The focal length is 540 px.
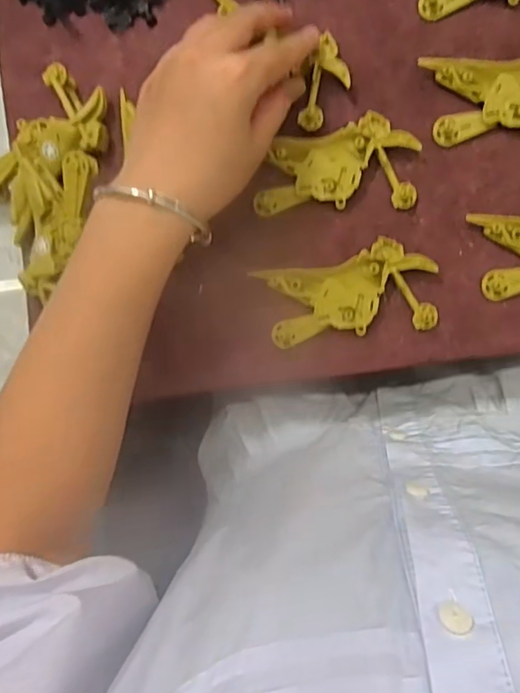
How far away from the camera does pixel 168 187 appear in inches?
10.48

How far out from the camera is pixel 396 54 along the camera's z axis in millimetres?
308

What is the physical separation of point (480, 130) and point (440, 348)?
130 mm

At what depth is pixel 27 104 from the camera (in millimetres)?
355

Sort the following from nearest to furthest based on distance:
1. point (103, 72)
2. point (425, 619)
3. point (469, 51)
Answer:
point (425, 619) → point (469, 51) → point (103, 72)

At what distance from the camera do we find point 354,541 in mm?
240

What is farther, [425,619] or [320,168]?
[320,168]

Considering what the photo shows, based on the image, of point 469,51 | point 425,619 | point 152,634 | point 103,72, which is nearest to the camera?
point 425,619

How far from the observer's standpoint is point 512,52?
0.950ft

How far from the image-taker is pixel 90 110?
333 millimetres

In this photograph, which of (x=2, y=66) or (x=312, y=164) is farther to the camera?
(x=2, y=66)

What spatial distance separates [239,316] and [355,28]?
0.190 meters

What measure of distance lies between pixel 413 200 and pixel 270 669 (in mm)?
241

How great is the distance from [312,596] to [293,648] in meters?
0.022

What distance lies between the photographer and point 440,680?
18.0cm

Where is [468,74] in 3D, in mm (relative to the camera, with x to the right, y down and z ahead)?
(120, -157, 290)

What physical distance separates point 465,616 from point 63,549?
195 millimetres

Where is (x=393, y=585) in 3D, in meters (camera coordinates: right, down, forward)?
(0.052, 0.091, 0.211)

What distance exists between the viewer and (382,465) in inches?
12.06

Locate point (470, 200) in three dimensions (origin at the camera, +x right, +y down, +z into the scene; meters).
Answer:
(0.124, -0.086, 0.302)

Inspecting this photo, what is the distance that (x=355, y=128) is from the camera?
30.5 centimetres

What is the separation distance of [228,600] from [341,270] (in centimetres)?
17.9

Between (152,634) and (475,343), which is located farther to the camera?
(475,343)
